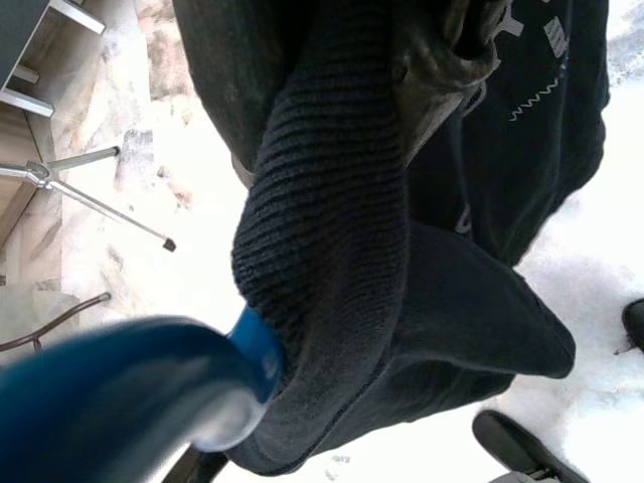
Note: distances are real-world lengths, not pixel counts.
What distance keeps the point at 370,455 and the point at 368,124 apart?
2.661 feet

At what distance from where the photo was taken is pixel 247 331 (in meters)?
0.078

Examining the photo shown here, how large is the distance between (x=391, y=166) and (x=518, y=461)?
690mm

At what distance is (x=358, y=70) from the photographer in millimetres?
60

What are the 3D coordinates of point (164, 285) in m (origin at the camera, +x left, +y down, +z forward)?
(0.432, 0.100, 1.086)

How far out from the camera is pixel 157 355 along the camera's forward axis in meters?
0.062

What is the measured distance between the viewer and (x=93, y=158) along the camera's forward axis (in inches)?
44.98

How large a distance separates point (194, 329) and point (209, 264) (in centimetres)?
97.6

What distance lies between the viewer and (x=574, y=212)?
62.9 cm

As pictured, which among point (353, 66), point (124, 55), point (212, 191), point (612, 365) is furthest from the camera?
point (124, 55)

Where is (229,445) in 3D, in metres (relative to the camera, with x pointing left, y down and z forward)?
(0.021, 0.044, 0.088)

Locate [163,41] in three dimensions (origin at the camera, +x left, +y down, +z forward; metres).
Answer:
(0.487, -0.631, 1.210)

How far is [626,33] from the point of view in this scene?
2.043 feet

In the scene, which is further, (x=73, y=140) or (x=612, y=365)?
(x=73, y=140)

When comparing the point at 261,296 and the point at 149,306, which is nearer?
the point at 261,296

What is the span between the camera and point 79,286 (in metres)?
1.290

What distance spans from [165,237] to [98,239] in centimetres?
35.3

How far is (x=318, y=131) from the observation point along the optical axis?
0.202ft

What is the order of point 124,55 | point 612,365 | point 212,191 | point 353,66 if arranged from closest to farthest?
1. point 353,66
2. point 612,365
3. point 212,191
4. point 124,55

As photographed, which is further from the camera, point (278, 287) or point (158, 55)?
point (158, 55)

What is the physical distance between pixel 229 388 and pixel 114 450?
2.2 centimetres

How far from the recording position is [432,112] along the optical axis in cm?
6.7
